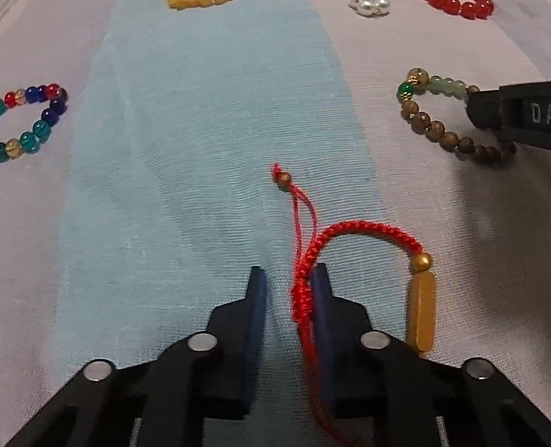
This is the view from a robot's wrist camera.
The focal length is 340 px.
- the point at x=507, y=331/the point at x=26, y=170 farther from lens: The point at x=26, y=170.
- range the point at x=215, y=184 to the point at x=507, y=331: 132mm.
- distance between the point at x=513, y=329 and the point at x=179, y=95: 186mm.
